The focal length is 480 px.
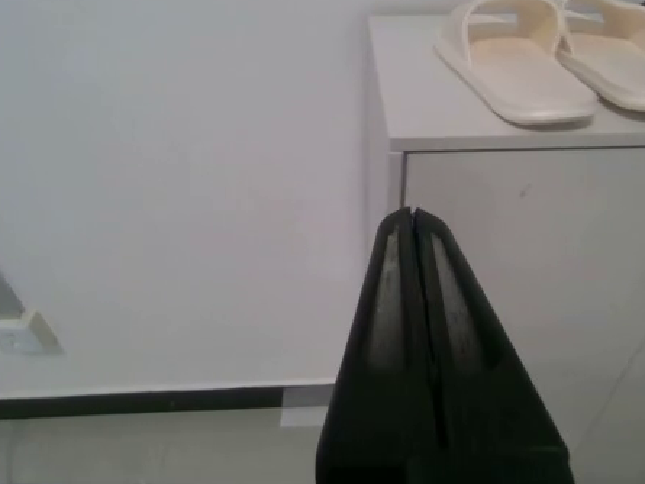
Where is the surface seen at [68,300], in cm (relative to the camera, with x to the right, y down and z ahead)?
(-36.6, 8.6, 72.6)

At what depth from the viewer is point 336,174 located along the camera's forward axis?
59.0cm

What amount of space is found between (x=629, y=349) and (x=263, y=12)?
0.493 meters

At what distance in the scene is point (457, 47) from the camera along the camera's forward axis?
0.326 meters

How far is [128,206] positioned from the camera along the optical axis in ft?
2.054

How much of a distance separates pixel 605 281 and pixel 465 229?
14.2 cm

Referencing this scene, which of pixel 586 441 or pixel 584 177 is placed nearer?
pixel 584 177

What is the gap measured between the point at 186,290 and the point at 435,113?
52.0cm

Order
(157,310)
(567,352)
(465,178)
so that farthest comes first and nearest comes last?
(157,310) > (567,352) > (465,178)

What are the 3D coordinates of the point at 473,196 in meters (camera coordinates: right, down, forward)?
(0.101, -0.031, 0.307)

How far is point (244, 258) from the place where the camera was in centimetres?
67.5

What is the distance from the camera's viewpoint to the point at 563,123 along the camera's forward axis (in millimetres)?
282

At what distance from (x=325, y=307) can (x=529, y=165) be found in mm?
485

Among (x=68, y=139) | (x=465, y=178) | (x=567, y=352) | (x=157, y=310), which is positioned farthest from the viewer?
(x=157, y=310)

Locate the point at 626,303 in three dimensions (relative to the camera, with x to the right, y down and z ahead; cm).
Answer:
(26.2, 5.3, 37.9)

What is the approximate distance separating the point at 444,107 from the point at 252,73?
0.962ft

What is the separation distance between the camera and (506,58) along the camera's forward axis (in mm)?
317

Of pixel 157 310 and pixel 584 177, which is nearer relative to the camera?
pixel 584 177

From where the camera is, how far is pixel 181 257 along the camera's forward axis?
2.212 feet

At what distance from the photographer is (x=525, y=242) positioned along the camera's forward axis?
334 millimetres

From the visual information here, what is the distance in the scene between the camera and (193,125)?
0.562 m

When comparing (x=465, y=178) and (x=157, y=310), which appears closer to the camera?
(x=465, y=178)

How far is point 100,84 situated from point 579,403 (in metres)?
0.617
